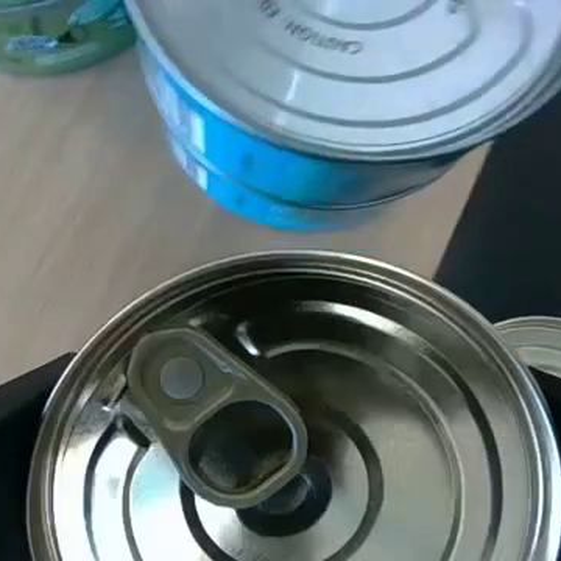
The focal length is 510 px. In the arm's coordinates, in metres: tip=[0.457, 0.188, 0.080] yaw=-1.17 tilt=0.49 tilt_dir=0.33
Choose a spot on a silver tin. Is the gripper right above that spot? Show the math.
Silver tin: at (427, 482)
Spot straight below the gripper: (283, 373)
Error right in the picture ≈ 0.019 m
Error up in the picture ≈ -0.016 m
Picture right, in the arm's axes = (cos(yaw), sin(yaw)) = (cos(-1.17), sin(-1.17)) = (0.390, -0.921)
Picture up, in the arm's axes = (-sin(yaw), cos(yaw)) = (0.921, 0.390)
Move = error right · picture right + error up · picture up = 0.019 · (0.390, -0.921) + (-0.016) · (0.921, 0.390) = (-0.007, -0.024) m
New position = tip + move = (0.457, 0.188) + (-0.007, -0.024) = (0.450, 0.164) m
Distance to move = √((-0.007)² + (-0.024)²) = 0.025 m
Lined up (within 0.02 m)? 0.025 ≥ 0.02, so no
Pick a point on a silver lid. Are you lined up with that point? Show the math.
Silver lid: at (560, 345)
Spot straight below the gripper: (283, 373)
Error right in the picture ≈ 0.084 m
Error up in the picture ≈ 0.007 m
Picture right, in the arm's axes = (cos(yaw), sin(yaw)) = (cos(-1.17), sin(-1.17)) = (0.390, -0.921)
Picture up, in the arm's axes = (-sin(yaw), cos(yaw)) = (0.921, 0.390)
Move = error right · picture right + error up · picture up = 0.084 · (0.390, -0.921) + 0.007 · (0.921, 0.390) = (0.039, -0.075) m
New position = tip + move = (0.457, 0.188) + (0.039, -0.075) = (0.496, 0.113) m
Distance to move = √(0.039² + (-0.075)²) = 0.085 m
Lined up (within 0.02 m)? 0.085 ≥ 0.02, so no
